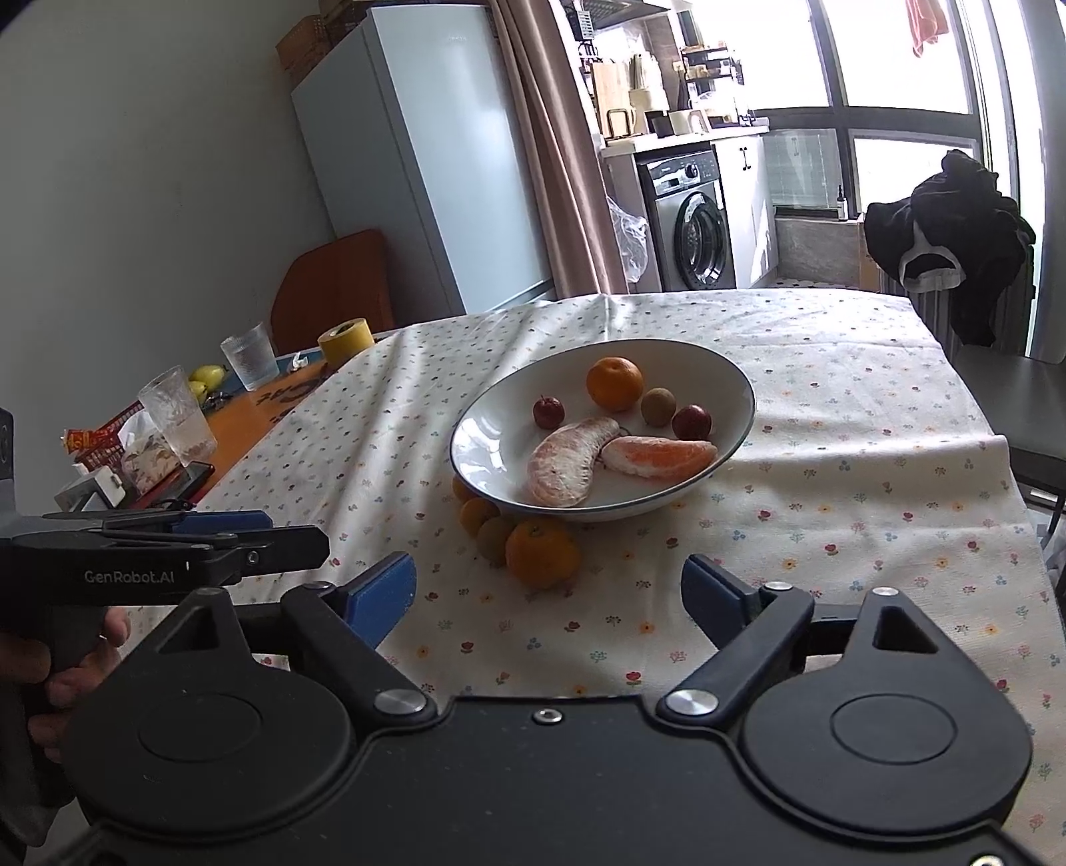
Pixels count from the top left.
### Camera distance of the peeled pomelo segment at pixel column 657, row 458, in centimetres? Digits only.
29.2

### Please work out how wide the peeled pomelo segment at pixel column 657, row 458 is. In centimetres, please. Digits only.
2.5

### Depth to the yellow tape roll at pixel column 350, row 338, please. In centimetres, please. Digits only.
67.1

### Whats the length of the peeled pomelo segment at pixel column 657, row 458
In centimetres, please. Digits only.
7.2

